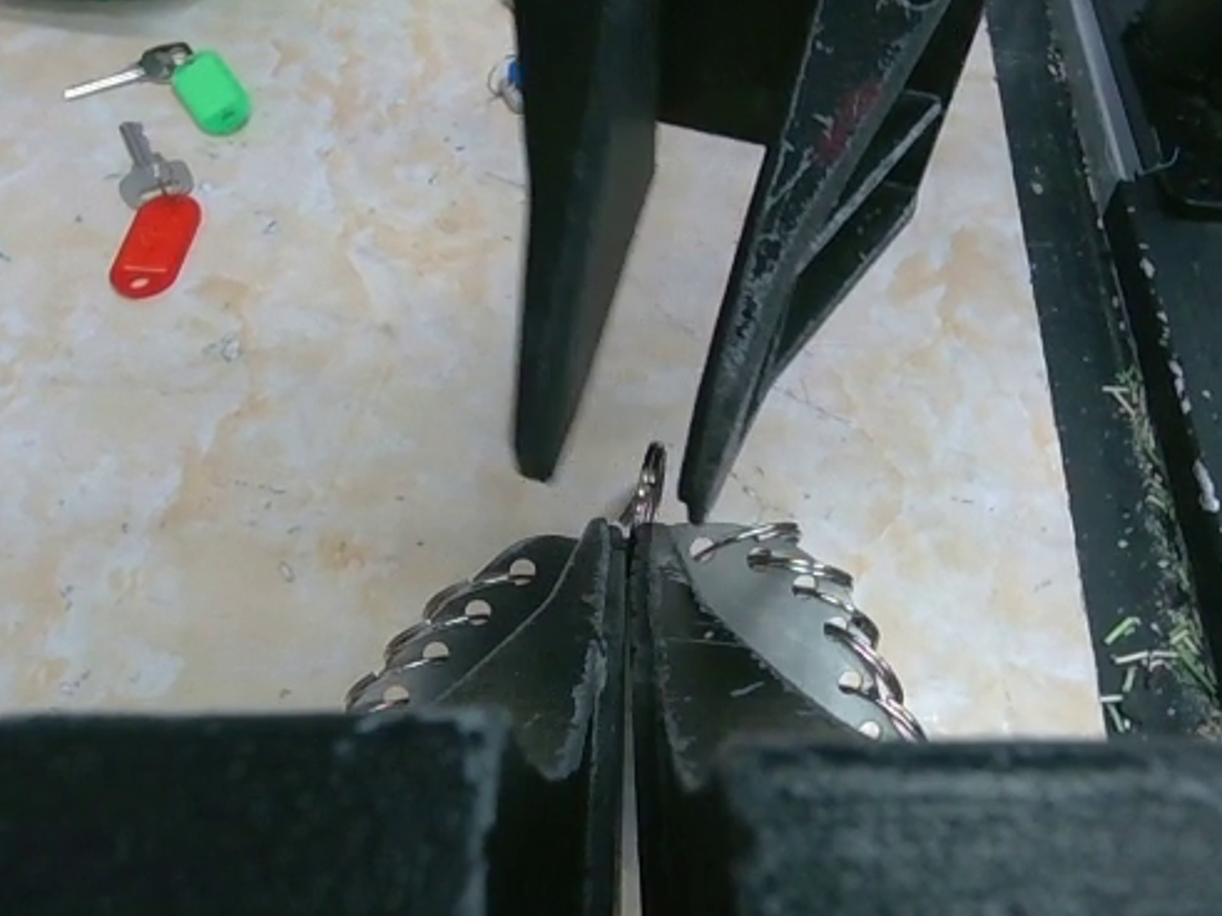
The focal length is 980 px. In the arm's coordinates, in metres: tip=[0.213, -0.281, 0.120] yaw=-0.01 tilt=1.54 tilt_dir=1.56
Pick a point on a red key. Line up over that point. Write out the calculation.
Red key: pixel (163, 225)
Where the gripper would land: (649, 784)
Error right in the picture ≈ -0.170 m
Error up in the picture ≈ 0.188 m
Picture right, in the arm's axes = (cos(yaw), sin(yaw)) = (cos(-0.01), sin(-0.01)) = (1.000, -0.010)
Picture up, in the arm's axes = (-sin(yaw), cos(yaw)) = (0.010, 1.000)
Move = error right × picture right + error up × picture up = -0.170 × (1.000, -0.010) + 0.188 × (0.010, 1.000) = (-0.168, 0.190) m
Goal = tip + move = (0.213, -0.281) + (-0.168, 0.190) = (0.045, -0.091) m
Distance to move = √((-0.168)² + 0.190²) = 0.254 m
Lined up already (within 0.02 m)? 0.254 ≥ 0.02, so no
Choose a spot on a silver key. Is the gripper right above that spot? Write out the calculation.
Silver key: pixel (153, 68)
Where the gripper would land: (649, 784)
Error right in the picture ≈ -0.201 m
Error up in the picture ≈ 0.282 m
Picture right, in the arm's axes = (cos(yaw), sin(yaw)) = (cos(-0.01), sin(-0.01)) = (1.000, -0.010)
Picture up, in the arm's axes = (-sin(yaw), cos(yaw)) = (0.010, 1.000)
Move = error right × picture right + error up × picture up = -0.201 × (1.000, -0.010) + 0.282 × (0.010, 1.000) = (-0.198, 0.284) m
Goal = tip + move = (0.213, -0.281) + (-0.198, 0.284) = (0.015, 0.003) m
Distance to move = √((-0.198)² + 0.284²) = 0.346 m
Lined up (within 0.02 m)? 0.346 ≥ 0.02, so no
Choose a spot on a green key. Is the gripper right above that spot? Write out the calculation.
Green key: pixel (207, 85)
Where the gripper would land: (649, 784)
Error right in the picture ≈ -0.172 m
Error up in the picture ≈ 0.263 m
Picture right, in the arm's axes = (cos(yaw), sin(yaw)) = (cos(-0.01), sin(-0.01)) = (1.000, -0.010)
Picture up, in the arm's axes = (-sin(yaw), cos(yaw)) = (0.010, 1.000)
Move = error right × picture right + error up × picture up = -0.172 × (1.000, -0.010) + 0.263 × (0.010, 1.000) = (-0.169, 0.265) m
Goal = tip + move = (0.213, -0.281) + (-0.169, 0.265) = (0.044, -0.016) m
Distance to move = √((-0.169)² + 0.265²) = 0.314 m
Lined up (within 0.02 m)? 0.314 ≥ 0.02, so no
